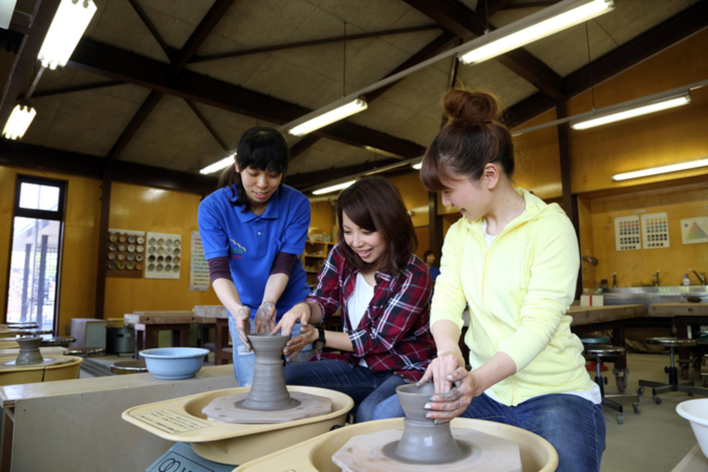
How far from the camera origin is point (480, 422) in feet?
3.47

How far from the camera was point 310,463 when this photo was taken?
2.58 feet

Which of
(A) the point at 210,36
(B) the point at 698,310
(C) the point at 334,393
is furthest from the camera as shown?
(A) the point at 210,36

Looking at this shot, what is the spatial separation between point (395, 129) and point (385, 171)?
201cm

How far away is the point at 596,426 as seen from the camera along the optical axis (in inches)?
42.6

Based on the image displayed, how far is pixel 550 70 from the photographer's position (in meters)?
7.57

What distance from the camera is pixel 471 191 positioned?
1274 millimetres

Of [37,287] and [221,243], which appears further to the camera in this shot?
[37,287]

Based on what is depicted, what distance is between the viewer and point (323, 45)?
5.85m

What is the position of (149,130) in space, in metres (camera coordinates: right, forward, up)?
(-3.42, 7.69, 1.76)

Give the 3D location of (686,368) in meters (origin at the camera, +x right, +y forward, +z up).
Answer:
(3.58, 4.94, -1.42)

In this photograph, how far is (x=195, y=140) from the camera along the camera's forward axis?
8.09m

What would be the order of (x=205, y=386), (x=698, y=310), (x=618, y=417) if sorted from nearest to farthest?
(x=205, y=386) → (x=618, y=417) → (x=698, y=310)

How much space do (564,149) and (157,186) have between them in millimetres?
7608

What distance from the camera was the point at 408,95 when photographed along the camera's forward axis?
23.9 ft

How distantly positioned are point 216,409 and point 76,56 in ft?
18.0

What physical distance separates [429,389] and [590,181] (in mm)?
7768

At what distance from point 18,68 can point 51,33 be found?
88 centimetres

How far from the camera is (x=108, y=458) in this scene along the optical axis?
156cm

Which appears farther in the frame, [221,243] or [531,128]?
[531,128]

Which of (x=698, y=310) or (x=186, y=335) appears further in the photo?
(x=186, y=335)

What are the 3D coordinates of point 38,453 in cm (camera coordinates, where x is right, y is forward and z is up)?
(-97, 142, -67)

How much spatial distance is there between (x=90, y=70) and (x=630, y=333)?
853cm
